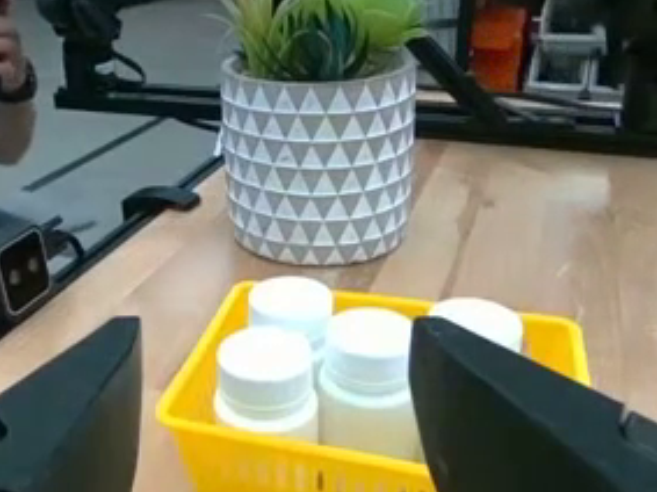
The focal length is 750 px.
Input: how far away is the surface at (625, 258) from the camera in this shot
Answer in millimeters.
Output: Roughly 529 mm
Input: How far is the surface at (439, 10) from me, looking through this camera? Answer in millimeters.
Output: Roughly 2859 mm
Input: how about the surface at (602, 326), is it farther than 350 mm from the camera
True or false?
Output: True
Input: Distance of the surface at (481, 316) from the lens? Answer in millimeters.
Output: Roughly 303 mm
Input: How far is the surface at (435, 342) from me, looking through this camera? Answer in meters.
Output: Roughly 0.100 m
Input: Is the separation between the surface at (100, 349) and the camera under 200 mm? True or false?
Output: True
